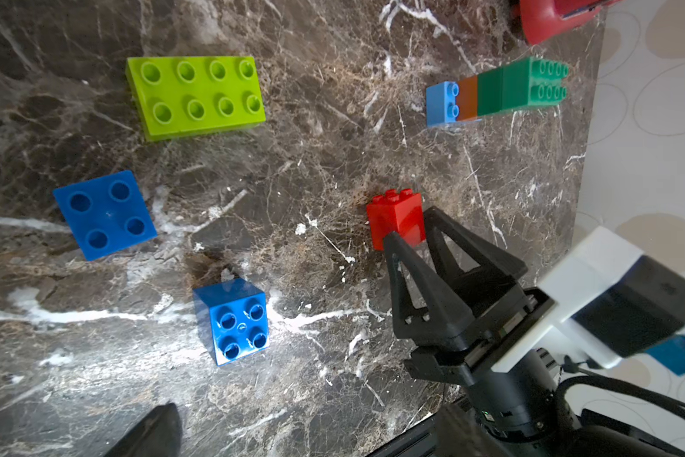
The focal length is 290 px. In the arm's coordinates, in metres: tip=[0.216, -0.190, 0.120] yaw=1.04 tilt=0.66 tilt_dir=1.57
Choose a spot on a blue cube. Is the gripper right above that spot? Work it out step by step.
Blue cube: pixel (231, 312)
Spot straight below the gripper: (228, 339)
Error right in the image ≈ 0.002 m
Error up in the image ≈ 0.014 m
Image right, in the arm's axes = (cos(yaw), sin(yaw)) = (cos(1.04), sin(1.04)) = (0.506, 0.862)
Image up, in the arm's axes = (-sin(yaw), cos(yaw)) = (-0.862, 0.506)
Move = error right × image right + error up × image up = 0.002 × (0.506, 0.862) + 0.014 × (-0.862, 0.506) = (-0.011, 0.009) m
Goal = tip + move = (0.216, -0.190) + (-0.011, 0.009) = (0.205, -0.181) m
Length of the move = √((-0.011)² + 0.009²) = 0.014 m
Lined up (within 0.02 m)? 0.014 < 0.02, so yes
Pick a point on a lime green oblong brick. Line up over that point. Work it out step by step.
Lime green oblong brick: pixel (196, 96)
Spot straight below the gripper: (228, 339)
Error right in the image ≈ -0.005 m
Error up in the image ≈ 0.117 m
Image right, in the arm's axes = (cos(yaw), sin(yaw)) = (cos(1.04), sin(1.04)) = (0.506, 0.862)
Image up, in the arm's axes = (-sin(yaw), cos(yaw)) = (-0.862, 0.506)
Move = error right × image right + error up × image up = -0.005 × (0.506, 0.862) + 0.117 × (-0.862, 0.506) = (-0.103, 0.055) m
Goal = tip + move = (0.216, -0.190) + (-0.103, 0.055) = (0.113, -0.135) m
Length of the move = √((-0.103)² + 0.055²) = 0.117 m
Lined up before the move (within 0.02 m)? 0.117 ≥ 0.02, so no
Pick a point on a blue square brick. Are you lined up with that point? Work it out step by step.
Blue square brick: pixel (100, 204)
Spot straight below the gripper: (228, 339)
Error right in the image ≈ -0.049 m
Error up in the image ≈ 0.065 m
Image right, in the arm's axes = (cos(yaw), sin(yaw)) = (cos(1.04), sin(1.04)) = (0.506, 0.862)
Image up, in the arm's axes = (-sin(yaw), cos(yaw)) = (-0.862, 0.506)
Move = error right × image right + error up × image up = -0.049 × (0.506, 0.862) + 0.065 × (-0.862, 0.506) = (-0.081, -0.009) m
Goal = tip + move = (0.216, -0.190) + (-0.081, -0.009) = (0.135, -0.199) m
Length of the move = √((-0.081)² + (-0.009)²) = 0.081 m
Lined up (within 0.02 m)? 0.081 ≥ 0.02, so no
